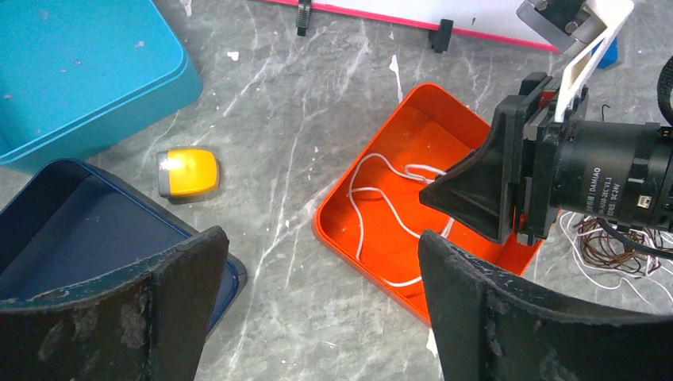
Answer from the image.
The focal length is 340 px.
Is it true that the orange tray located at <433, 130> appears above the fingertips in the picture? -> Yes.
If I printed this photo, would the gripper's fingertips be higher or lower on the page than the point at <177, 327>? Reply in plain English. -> The gripper's fingertips are higher in the photo.
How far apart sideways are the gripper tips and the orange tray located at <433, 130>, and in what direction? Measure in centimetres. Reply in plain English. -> It's 11.3 centimeters right.
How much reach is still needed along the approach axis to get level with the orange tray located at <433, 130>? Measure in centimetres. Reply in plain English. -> Estimated 21.3 centimeters.
